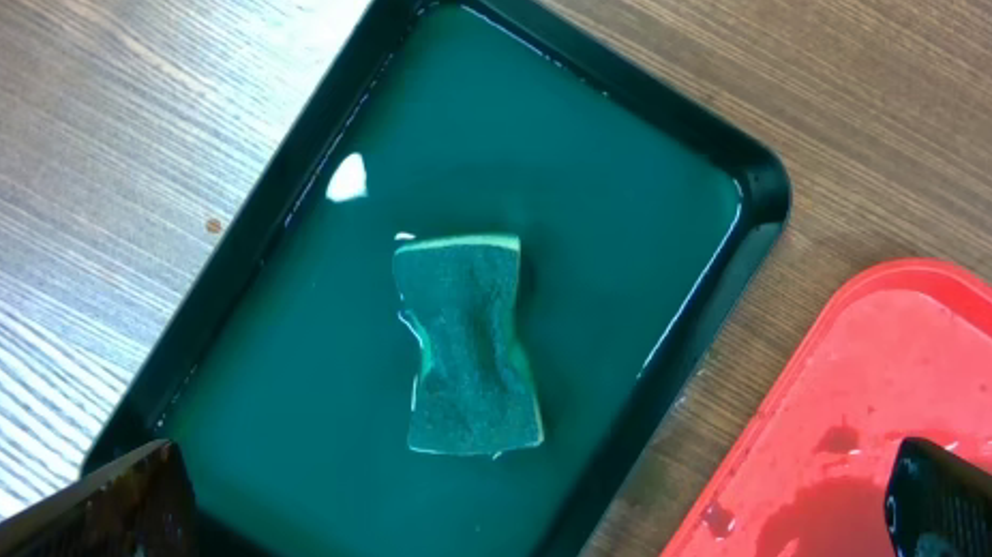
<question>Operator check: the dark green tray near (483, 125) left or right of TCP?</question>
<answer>left</answer>
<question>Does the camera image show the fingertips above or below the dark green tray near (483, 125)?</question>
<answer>below</answer>
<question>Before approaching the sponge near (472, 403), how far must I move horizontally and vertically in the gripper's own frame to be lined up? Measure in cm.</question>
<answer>left: 3.0 / down: 12.1</answer>
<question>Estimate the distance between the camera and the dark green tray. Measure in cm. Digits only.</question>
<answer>31.5</answer>
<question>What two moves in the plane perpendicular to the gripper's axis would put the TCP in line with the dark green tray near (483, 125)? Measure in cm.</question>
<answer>left: 2.7 / down: 2.3</answer>
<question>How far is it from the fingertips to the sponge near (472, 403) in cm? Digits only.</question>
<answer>20.3</answer>
